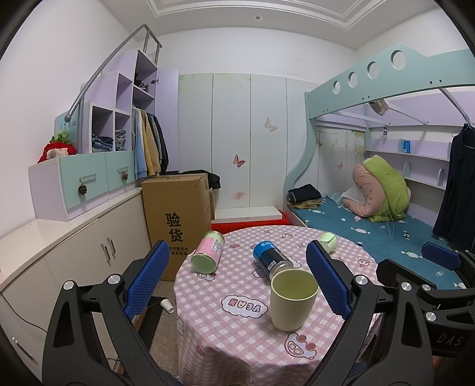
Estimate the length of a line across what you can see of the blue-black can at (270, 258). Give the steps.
Physical size ≈ 6.2 cm
Edges: (260, 267), (280, 251)
Size in pixels = √((280 - 260)² + (267 - 251)²) = 26 px
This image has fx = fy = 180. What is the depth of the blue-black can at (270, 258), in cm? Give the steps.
Depth = focal length · physical size / size in pixels = 180 · 6.2 / 26 = 42.9 cm
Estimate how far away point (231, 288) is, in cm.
38.5
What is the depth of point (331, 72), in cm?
173.2
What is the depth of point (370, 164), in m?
1.442
